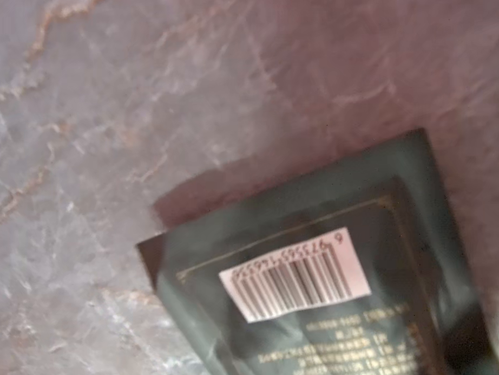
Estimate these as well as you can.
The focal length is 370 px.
What would you say the width of the white barcode label located at (x=307, y=276) is? In centimetres, please. Just about 1.6 centimeters.
